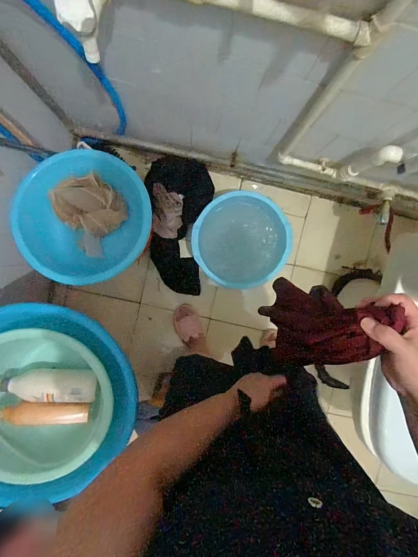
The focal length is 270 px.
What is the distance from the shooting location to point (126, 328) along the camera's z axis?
1116mm

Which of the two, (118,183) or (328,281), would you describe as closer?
(118,183)

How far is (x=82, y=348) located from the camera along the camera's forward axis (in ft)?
2.200

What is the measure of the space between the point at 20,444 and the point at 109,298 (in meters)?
0.543

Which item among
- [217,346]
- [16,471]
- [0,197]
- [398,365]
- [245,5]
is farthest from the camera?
[217,346]

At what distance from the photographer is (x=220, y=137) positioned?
87.0cm

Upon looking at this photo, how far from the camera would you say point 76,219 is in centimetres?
74.5

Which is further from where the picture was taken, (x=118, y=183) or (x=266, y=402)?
(x=118, y=183)

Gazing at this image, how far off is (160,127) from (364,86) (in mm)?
568

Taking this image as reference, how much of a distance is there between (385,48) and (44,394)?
3.127ft

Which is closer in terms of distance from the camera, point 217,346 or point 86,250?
point 86,250

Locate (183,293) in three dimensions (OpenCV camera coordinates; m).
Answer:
(-0.107, 0.061, 1.129)

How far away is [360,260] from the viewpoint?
1140mm

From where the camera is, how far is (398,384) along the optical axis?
33.2 centimetres

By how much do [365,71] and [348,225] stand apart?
79.3cm

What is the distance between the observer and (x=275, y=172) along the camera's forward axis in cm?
94.1

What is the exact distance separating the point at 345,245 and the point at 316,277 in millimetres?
188

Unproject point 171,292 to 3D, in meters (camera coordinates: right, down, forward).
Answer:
(-0.155, 0.057, 1.138)

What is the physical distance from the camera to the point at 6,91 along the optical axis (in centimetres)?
66.0

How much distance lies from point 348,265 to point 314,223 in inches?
9.13

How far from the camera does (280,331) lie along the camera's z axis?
0.642 meters

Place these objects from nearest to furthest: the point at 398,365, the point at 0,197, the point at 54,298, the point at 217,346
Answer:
the point at 398,365 → the point at 0,197 → the point at 54,298 → the point at 217,346

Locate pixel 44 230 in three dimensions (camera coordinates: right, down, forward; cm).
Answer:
(-43.1, -12.6, 71.3)
